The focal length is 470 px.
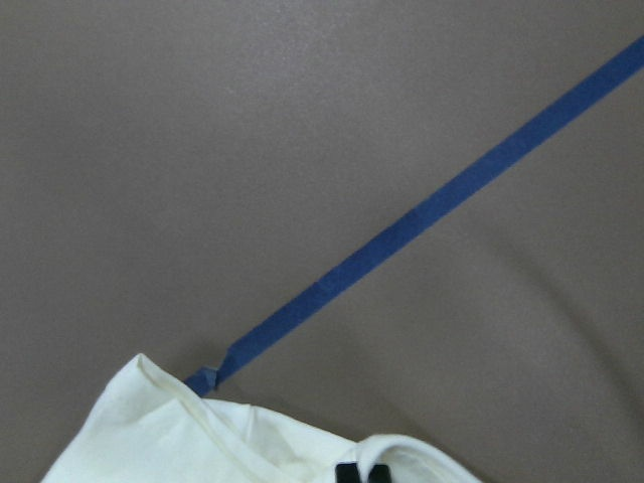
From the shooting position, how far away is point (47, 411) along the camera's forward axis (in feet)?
0.65

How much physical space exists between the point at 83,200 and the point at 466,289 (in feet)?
0.54

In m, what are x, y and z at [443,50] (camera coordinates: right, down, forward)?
(0.049, -0.077, 0.188)

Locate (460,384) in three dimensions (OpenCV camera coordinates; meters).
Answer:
(0.053, 0.056, 0.181)

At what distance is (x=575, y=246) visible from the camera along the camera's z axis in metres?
0.18

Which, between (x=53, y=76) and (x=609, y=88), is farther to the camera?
(x=53, y=76)

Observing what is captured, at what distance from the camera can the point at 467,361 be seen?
0.18 metres

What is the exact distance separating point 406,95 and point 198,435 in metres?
0.16

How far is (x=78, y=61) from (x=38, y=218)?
2.78 inches

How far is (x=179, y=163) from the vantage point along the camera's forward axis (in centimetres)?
19.6

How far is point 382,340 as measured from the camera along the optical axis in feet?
0.61

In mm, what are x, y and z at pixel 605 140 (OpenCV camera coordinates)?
(110, -39, 181)

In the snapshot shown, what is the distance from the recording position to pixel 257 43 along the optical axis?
0.20 meters

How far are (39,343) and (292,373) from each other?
0.362 feet

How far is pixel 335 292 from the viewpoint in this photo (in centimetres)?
18.8

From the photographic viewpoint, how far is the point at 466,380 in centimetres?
18.1

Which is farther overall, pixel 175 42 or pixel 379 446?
pixel 175 42

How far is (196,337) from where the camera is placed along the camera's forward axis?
0.19m

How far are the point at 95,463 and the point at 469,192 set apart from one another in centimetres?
18.5

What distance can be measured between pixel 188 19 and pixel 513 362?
0.636ft
